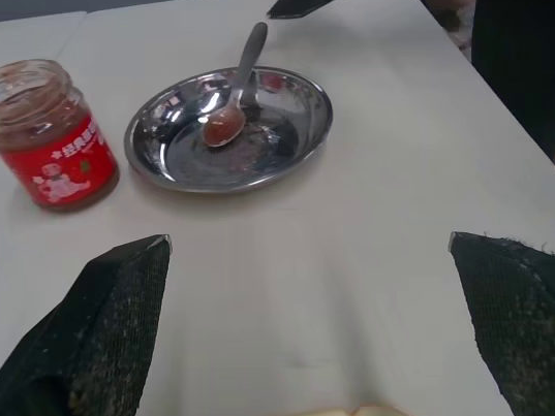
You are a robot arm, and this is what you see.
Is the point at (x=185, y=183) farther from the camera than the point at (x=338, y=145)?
nope
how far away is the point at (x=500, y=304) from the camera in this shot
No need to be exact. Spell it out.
three inches
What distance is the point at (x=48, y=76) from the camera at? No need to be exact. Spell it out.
nine inches
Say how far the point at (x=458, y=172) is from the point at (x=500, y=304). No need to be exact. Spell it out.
seven inches
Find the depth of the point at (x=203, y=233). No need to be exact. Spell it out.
nine inches
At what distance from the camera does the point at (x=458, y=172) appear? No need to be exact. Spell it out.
ten inches
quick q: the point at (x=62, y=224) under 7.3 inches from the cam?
nope
